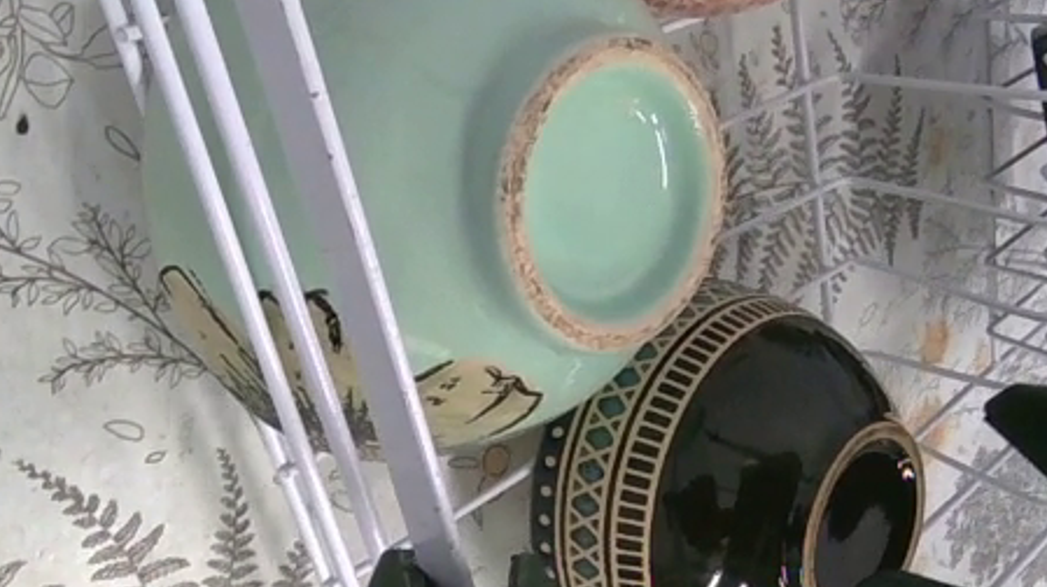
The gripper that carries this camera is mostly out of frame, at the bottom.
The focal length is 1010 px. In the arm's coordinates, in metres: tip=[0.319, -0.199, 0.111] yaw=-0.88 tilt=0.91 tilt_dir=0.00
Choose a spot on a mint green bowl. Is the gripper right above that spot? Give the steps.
Mint green bowl: at (525, 112)
Spot straight below the gripper: (199, 445)
Gap right in the picture ≈ 0.019 m
Gap up in the picture ≈ 0.066 m
Picture right, in the arm's axes = (cos(yaw), sin(yaw)) = (cos(-0.88), sin(-0.88)) = (0.637, -0.771)
Picture up, in the arm's axes = (-sin(yaw), cos(yaw)) = (0.771, 0.637)
Move = gap right × picture right + gap up × picture up = 0.019 × (0.637, -0.771) + 0.066 × (0.771, 0.637) = (0.063, 0.027) m
New position = tip + move = (0.319, -0.199) + (0.063, 0.027) = (0.382, -0.172) m
Distance to move = √(0.063² + 0.027²) = 0.069 m
Lined up (within 0.02 m)? 0.069 ≥ 0.02, so no
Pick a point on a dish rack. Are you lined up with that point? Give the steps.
Dish rack: at (1013, 280)
Spot straight below the gripper: (199, 445)
Gap right in the picture ≈ 0.385 m
Gap up in the picture ≈ 0.023 m
Picture right, in the arm's axes = (cos(yaw), sin(yaw)) = (cos(-0.88), sin(-0.88)) = (0.637, -0.771)
Picture up, in the arm's axes = (-sin(yaw), cos(yaw)) = (0.771, 0.637)
Move = gap right × picture right + gap up × picture up = 0.385 × (0.637, -0.771) + 0.023 × (0.771, 0.637) = (0.263, -0.282) m
New position = tip + move = (0.319, -0.199) + (0.263, -0.282) = (0.582, -0.481) m
Distance to move = √(0.263² + (-0.282)²) = 0.386 m
Lined up (within 0.02 m)? 0.386 ≥ 0.02, so no
